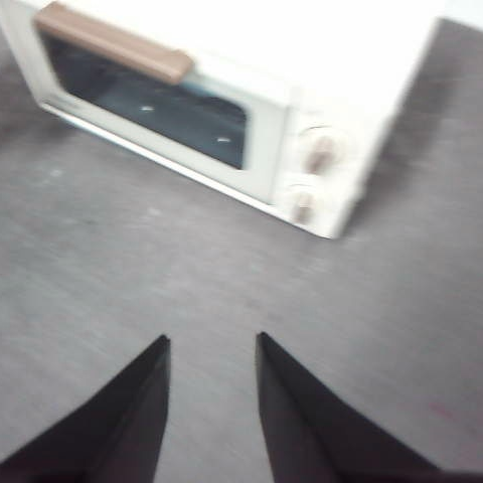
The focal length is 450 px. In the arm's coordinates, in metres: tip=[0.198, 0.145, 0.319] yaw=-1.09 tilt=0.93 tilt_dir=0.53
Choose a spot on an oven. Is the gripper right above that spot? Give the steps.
Oven: at (213, 111)
Spot straight below the gripper: (230, 468)
Gap right in the picture ≈ -0.010 m
Gap up in the picture ≈ 0.267 m
Picture right, in the arm's axes = (cos(yaw), sin(yaw)) = (cos(-1.09), sin(-1.09)) = (0.462, -0.887)
Picture up, in the arm's axes = (-sin(yaw), cos(yaw)) = (0.887, 0.462)
Move = gap right × picture right + gap up × picture up = -0.010 × (0.462, -0.887) + 0.267 × (0.887, 0.462) = (0.232, 0.132) m
Goal = tip + move = (0.198, 0.145) + (0.232, 0.132) = (0.430, 0.277) m
Length of the move = √(0.232² + 0.132²) = 0.267 m
Lined up (within 0.02 m)? 0.267 ≥ 0.02, so no
